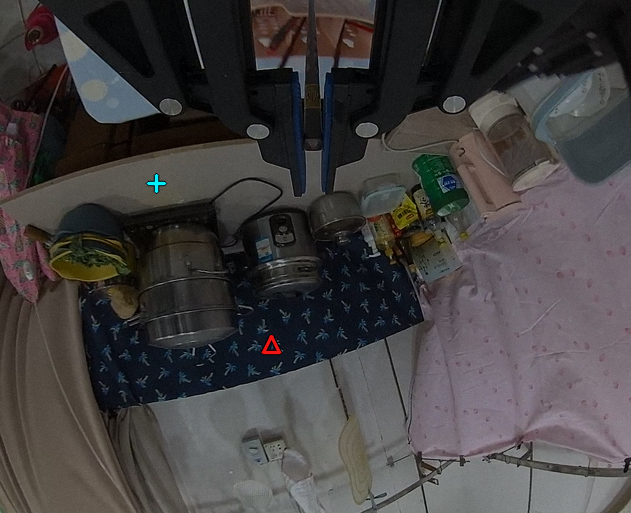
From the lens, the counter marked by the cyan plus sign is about 598 millimeters away.
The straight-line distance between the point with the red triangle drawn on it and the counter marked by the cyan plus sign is 703 millimeters.
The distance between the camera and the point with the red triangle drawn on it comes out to 1023 millimeters.
